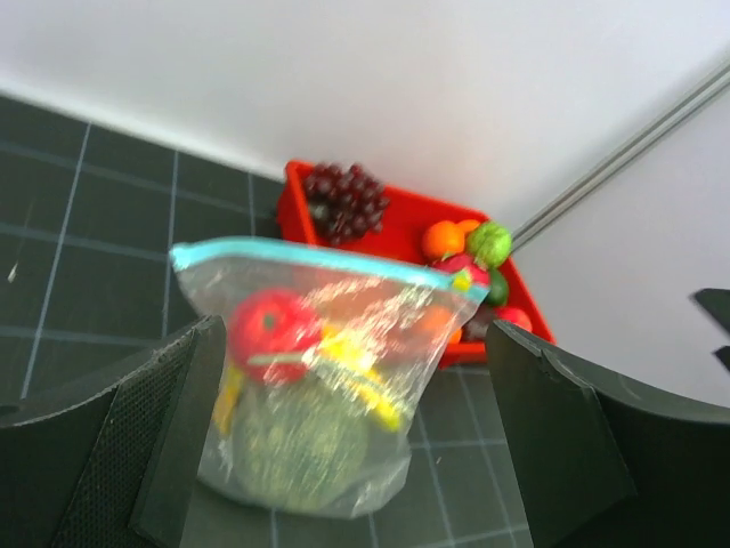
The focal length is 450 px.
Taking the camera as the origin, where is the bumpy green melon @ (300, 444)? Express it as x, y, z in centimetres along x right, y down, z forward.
(-5.2, 13.3, 35.2)
